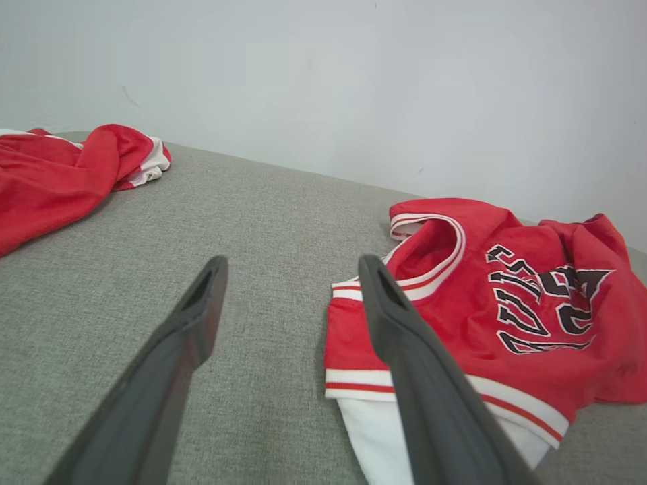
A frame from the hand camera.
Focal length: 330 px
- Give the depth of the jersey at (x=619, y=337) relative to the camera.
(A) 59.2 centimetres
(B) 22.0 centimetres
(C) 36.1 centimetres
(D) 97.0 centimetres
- B
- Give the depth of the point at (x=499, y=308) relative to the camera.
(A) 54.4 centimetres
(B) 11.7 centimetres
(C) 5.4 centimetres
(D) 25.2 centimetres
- D
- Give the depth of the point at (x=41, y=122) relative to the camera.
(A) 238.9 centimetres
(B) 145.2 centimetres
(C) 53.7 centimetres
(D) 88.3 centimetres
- C
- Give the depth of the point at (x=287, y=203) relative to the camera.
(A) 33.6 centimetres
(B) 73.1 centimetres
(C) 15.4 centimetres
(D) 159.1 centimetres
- A
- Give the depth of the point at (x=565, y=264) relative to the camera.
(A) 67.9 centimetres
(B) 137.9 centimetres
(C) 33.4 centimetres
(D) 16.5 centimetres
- C
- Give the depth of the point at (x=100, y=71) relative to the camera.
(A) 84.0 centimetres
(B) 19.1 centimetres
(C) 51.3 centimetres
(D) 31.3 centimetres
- C
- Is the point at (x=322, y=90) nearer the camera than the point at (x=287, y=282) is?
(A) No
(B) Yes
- A
